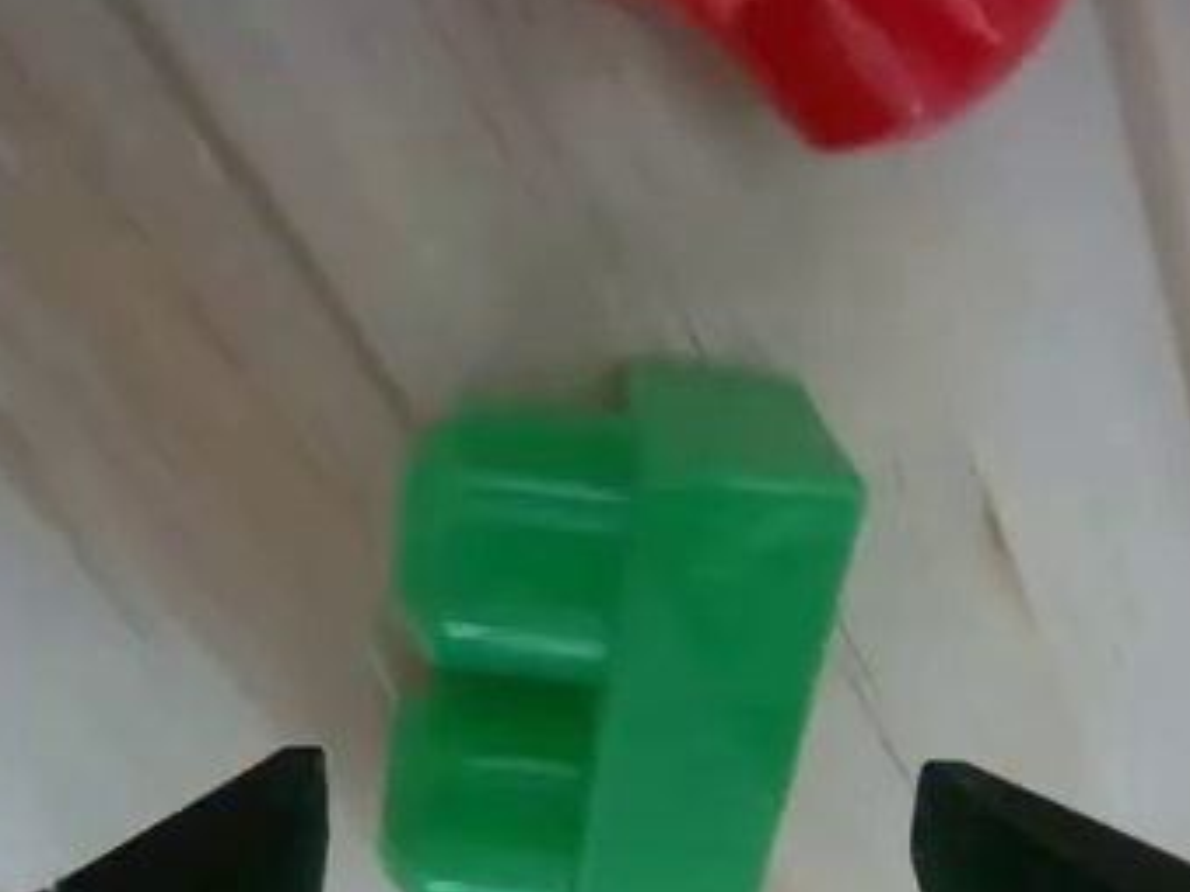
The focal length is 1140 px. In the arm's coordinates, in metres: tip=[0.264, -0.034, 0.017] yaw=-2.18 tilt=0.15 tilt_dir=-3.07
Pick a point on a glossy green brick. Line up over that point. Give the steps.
Glossy green brick: pixel (624, 687)
Where the gripper would land: (627, 799)
Offset right in the image ≈ -0.001 m
Offset up in the image ≈ 0.014 m
Image right, in the arm's axes = (cos(yaw), sin(yaw)) = (cos(-2.18), sin(-2.18)) = (-0.572, -0.820)
Image up, in the arm's axes = (-sin(yaw), cos(yaw)) = (0.820, -0.572)
Move = offset right × image right + offset up × image up = -0.001 × (-0.572, -0.820) + 0.014 × (0.820, -0.572) = (0.012, -0.007) m
New position = tip + move = (0.264, -0.034) + (0.012, -0.007) = (0.276, -0.041) m
Distance to move = √(0.012² + (-0.007)²) = 0.014 m
Lined up before the move (within 0.02 m)? 0.014 < 0.02, so yes
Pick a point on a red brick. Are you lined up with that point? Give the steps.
Red brick: pixel (869, 47)
Where the gripper would land: (627, 799)
Offset right in the image ≈ 0.015 m
Offset up in the image ≈ 0.066 m
Image right, in the arm's axes = (cos(yaw), sin(yaw)) = (cos(-2.18), sin(-2.18)) = (-0.572, -0.820)
Image up, in the arm's axes = (-sin(yaw), cos(yaw)) = (0.820, -0.572)
Move = offset right × image right + offset up × image up = 0.015 × (-0.572, -0.820) + 0.066 × (0.820, -0.572) = (0.046, -0.050) m
New position = tip + move = (0.264, -0.034) + (0.046, -0.050) = (0.310, -0.084) m
Distance to move = √(0.046² + (-0.050)²) = 0.068 m
Lined up (within 0.02 m)? 0.068 ≥ 0.02, so no
